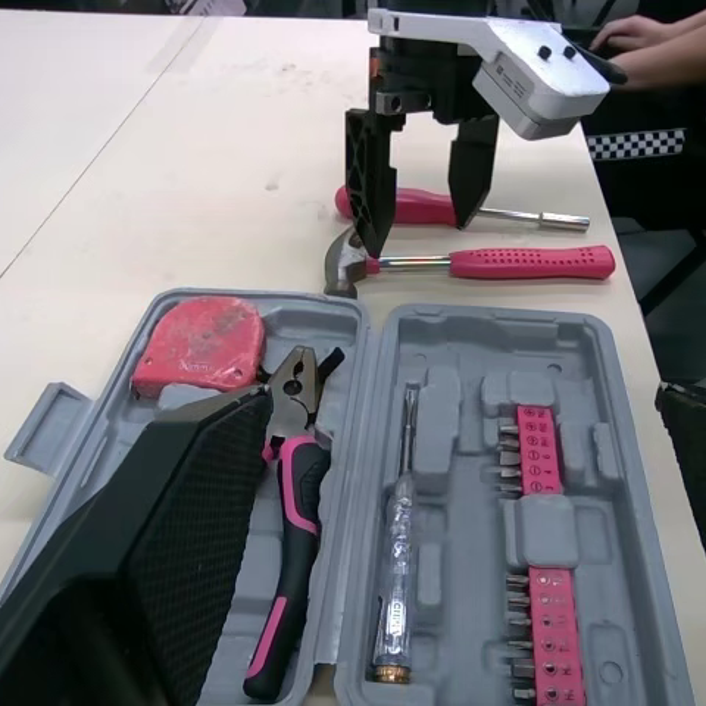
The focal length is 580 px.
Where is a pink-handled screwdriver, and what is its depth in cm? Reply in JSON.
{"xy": [493, 264], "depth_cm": 33.7}
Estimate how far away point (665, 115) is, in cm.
87.8
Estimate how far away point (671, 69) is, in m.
0.773
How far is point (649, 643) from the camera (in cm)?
20.2
